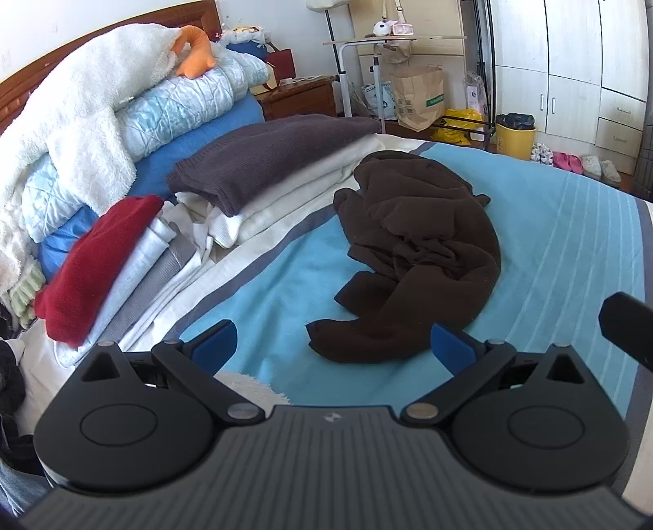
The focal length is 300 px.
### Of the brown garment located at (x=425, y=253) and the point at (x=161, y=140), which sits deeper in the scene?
the point at (x=161, y=140)

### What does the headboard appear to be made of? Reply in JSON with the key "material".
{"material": "wood"}

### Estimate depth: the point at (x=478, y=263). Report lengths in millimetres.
277 millimetres

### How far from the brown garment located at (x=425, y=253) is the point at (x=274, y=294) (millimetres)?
174 millimetres

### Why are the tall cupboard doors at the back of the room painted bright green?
The tall cupboard doors are white, not bright green.

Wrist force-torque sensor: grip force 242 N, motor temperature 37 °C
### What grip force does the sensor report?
242 N

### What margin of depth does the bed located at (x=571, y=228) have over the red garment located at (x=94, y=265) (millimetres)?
52 millimetres

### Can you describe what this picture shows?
A black two-jawed gripper faces a bed with a crumpled dark brown garment on a blue and white cover, beside a heap of folded clothes and bedding, with white cupboards and shoes in the background.

